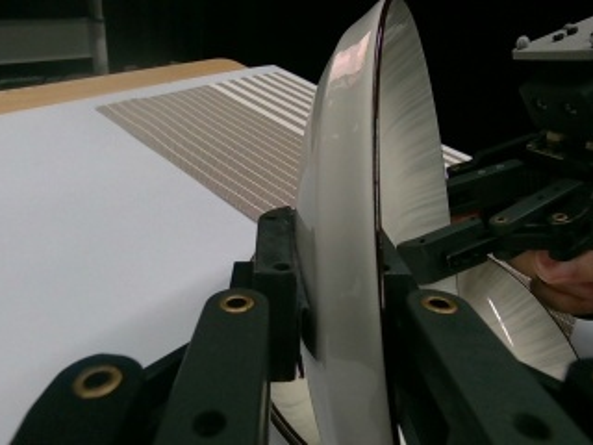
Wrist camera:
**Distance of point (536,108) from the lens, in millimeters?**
About 205 mm

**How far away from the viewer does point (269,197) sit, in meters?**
About 0.342 m

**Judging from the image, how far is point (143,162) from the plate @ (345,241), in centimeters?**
About 31.2 cm

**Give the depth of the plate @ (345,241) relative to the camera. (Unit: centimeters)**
About 7.7 cm

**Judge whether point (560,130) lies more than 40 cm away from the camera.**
Nope

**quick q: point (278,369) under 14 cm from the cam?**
Yep

